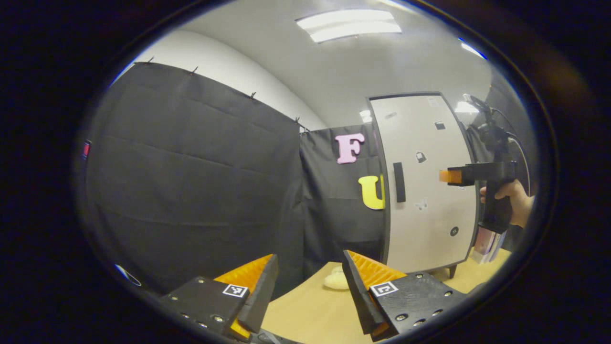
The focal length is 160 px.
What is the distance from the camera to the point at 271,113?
4.457 ft

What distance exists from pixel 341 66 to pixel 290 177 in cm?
219.6

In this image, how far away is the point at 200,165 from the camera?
0.745 m

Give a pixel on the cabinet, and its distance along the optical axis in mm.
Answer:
(425,191), 418 mm

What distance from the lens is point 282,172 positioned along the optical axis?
1326 millimetres

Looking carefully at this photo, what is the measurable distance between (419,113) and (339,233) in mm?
1152

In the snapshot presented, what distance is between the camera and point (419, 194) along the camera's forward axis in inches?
16.85

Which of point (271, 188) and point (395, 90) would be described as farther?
point (395, 90)

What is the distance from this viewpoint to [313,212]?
134.7 centimetres

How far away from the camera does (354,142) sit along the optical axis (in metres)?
1.508

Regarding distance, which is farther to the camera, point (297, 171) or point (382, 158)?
point (297, 171)

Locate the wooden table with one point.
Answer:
(310, 310)

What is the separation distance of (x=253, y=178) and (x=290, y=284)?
1079 mm

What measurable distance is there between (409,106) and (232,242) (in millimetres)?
1277

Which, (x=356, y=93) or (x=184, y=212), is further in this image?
(x=356, y=93)

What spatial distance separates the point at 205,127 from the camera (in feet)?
2.589

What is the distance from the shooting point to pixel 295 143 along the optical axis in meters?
1.601

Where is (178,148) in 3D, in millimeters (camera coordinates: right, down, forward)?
(-719, -167, 630)

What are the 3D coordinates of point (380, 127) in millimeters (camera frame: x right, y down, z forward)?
(309, -217, 548)
